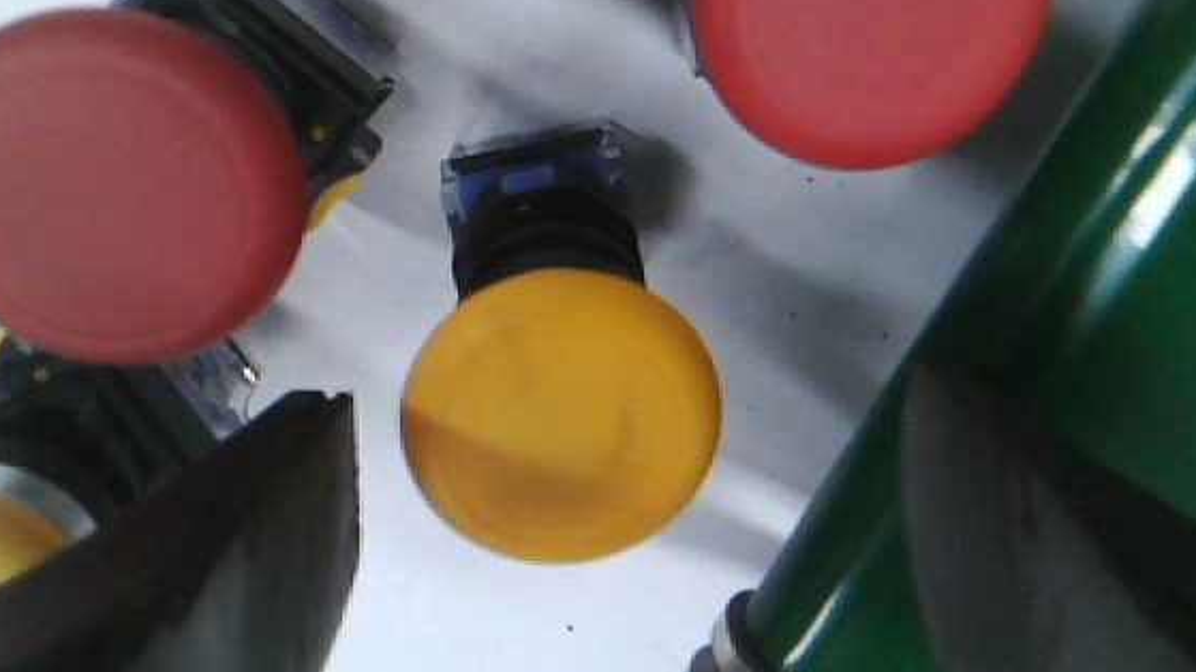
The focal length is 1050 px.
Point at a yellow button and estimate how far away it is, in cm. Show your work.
Pixel: (563, 401)
Opposite edges: (403, 415), (719, 415)
Span in pixels = 719 - 403 = 316 px
Actual span ~ 3.8 cm
Distance = focal length * actual span / span in pixels = 1050 * 3.8 / 316 = 12.6 cm
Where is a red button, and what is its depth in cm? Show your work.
Pixel: (125, 187)
Opposite edges: (125, 9), (125, 362)
Span in pixels = 362 - 9 = 353 px
Actual span ~ 3.8 cm
Distance = focal length * actual span / span in pixels = 1050 * 3.8 / 353 = 11.3 cm
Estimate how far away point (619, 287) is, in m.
0.122
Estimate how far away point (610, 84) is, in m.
0.187
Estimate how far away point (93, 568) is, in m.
0.077
